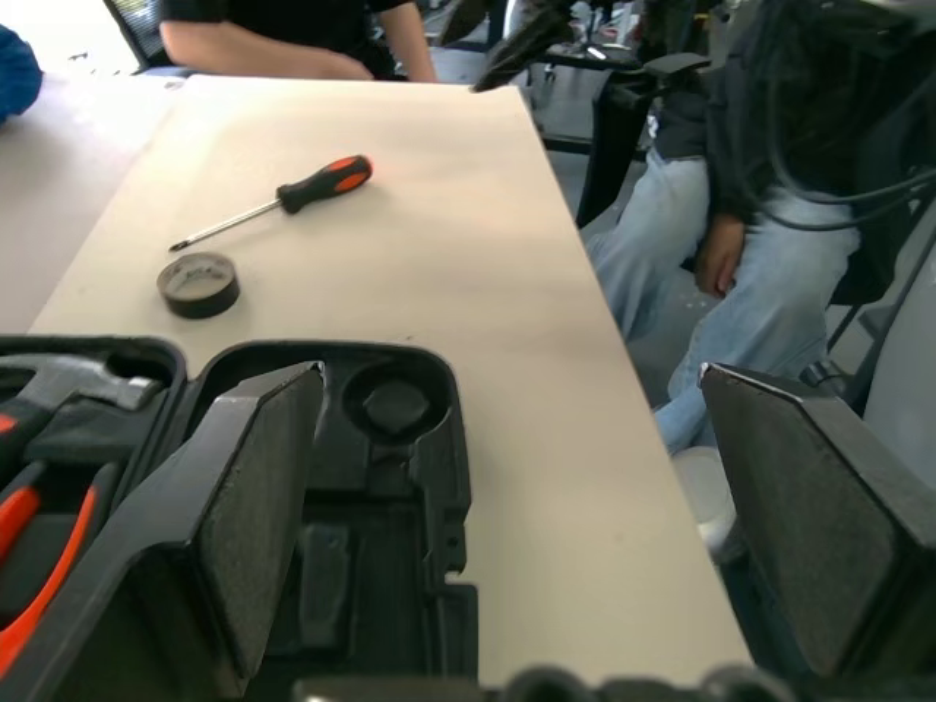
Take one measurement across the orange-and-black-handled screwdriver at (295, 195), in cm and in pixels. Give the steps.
Physical size ≈ 17.1 cm
Endpoints: (172, 245), (370, 165)
Size in the image = √((370 - 172)² + (245 - 165)²) = 214 px
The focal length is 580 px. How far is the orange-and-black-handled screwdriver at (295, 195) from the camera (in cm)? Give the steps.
Distance = focal length × physical size / size in the image = 580 × 17.1 / 214 = 46.3 cm
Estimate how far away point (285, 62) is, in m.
0.891
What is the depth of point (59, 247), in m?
0.424
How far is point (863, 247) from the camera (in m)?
0.843
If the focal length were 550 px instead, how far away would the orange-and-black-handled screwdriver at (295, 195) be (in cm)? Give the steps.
Distance = focal length × physical size / size in the image = 550 × 17.1 / 214 = 43.9 cm
